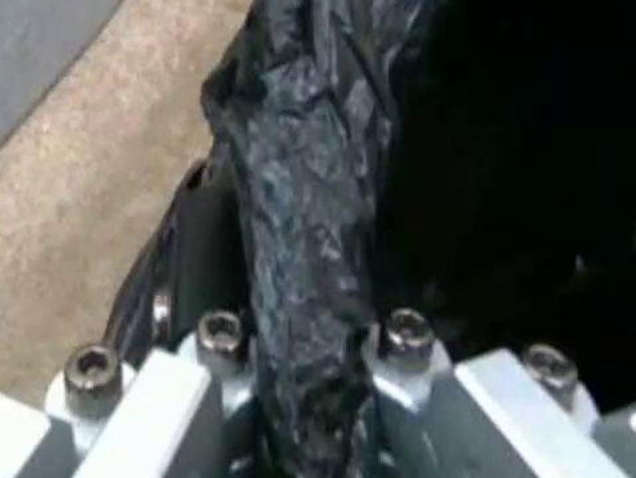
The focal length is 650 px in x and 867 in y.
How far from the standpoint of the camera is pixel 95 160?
1.601 feet

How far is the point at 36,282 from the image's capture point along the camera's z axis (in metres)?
0.440

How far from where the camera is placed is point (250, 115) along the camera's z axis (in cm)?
11.0

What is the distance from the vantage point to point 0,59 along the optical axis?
1.418ft

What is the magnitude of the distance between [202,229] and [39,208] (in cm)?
39.6

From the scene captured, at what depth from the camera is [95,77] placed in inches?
20.36

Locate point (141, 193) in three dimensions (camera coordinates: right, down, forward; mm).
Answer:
(-136, -26, 484)

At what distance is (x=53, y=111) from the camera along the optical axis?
1.630 feet

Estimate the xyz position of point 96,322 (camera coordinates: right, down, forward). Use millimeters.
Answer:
(-154, 44, 437)

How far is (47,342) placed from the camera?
0.425m

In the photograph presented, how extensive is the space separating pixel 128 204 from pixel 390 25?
1.289ft

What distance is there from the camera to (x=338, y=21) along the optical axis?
0.116m

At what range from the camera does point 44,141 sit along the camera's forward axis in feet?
1.592

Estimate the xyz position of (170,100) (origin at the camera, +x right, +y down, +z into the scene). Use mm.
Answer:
(-122, -86, 524)
